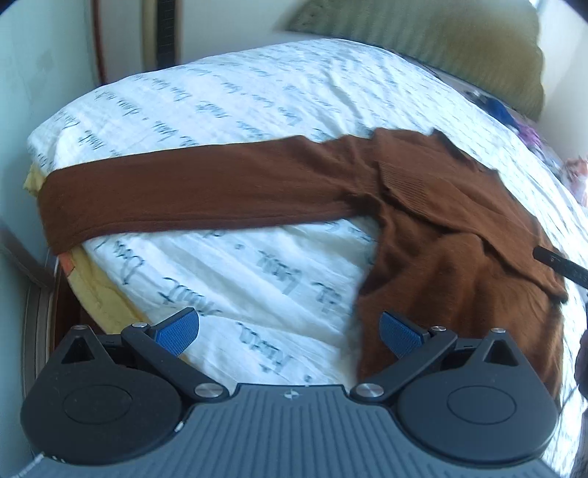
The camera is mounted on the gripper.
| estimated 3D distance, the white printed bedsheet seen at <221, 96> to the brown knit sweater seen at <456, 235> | 331 millimetres |
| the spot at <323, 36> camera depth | 848 millimetres |
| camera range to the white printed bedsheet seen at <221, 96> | 321 millimetres |
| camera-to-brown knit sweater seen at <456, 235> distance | 234 millimetres |
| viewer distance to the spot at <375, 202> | 246 millimetres |
